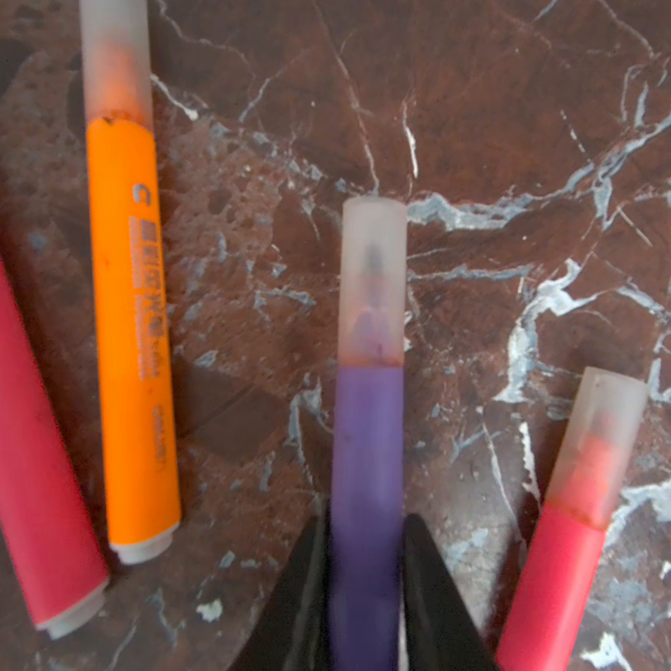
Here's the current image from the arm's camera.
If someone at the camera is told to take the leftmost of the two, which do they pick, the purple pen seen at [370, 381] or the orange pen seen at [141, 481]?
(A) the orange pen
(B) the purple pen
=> (A)
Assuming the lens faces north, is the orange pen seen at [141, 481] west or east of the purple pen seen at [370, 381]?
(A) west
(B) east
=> (A)
